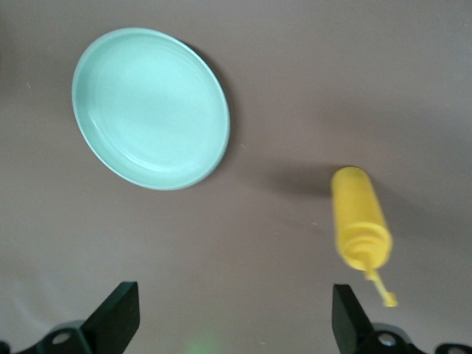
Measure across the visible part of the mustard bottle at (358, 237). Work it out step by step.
Real size ≈ 5.2 cm
Edge pixels: (334, 239), (390, 235)
Size in pixels = √((390 − 334)² + (239 − 235)²) = 56 px
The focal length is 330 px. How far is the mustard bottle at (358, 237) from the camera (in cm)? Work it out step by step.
Depth = focal length × real size / size in pixels = 330 × 5.2 / 56 = 30.6 cm
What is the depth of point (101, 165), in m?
0.470
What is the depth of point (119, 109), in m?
0.423
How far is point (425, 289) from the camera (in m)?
0.476
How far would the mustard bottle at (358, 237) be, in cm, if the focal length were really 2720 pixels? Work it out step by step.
Depth = focal length × real size / size in pixels = 2720 × 5.2 / 56 = 252.6 cm
